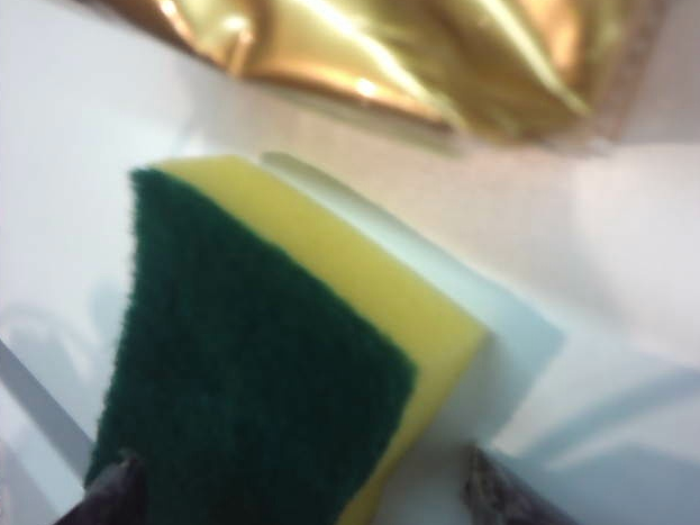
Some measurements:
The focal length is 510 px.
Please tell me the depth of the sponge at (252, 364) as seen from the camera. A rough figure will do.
approximately 10 centimetres

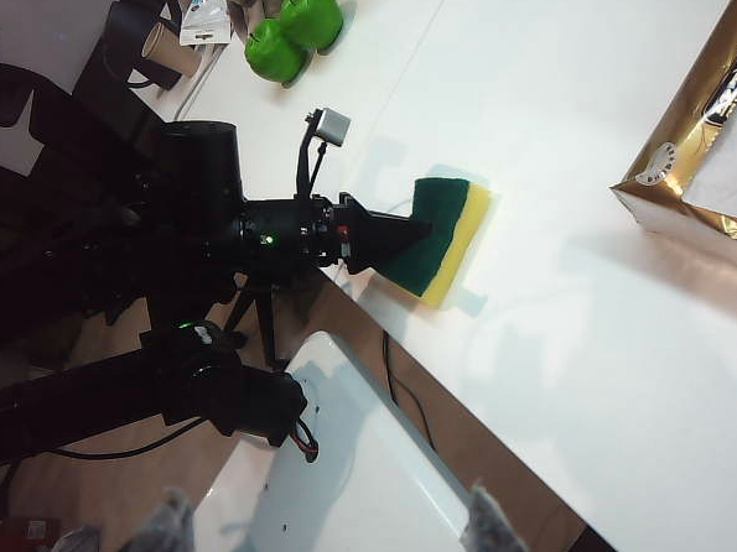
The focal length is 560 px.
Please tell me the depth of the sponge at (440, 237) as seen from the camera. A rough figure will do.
approximately 47 centimetres

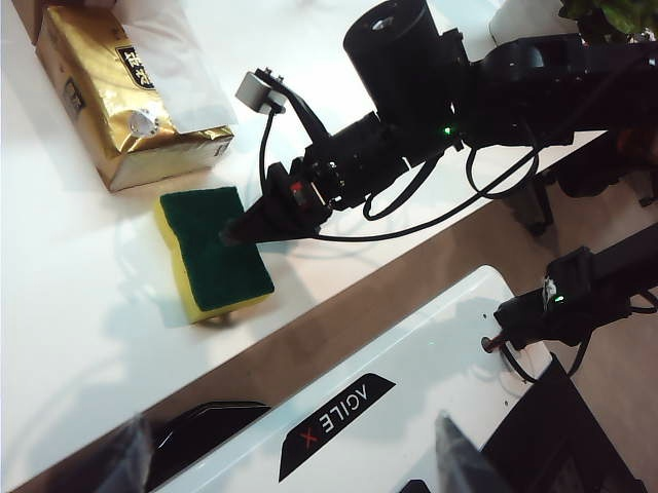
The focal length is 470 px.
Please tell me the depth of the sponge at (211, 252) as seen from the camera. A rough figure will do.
approximately 39 centimetres

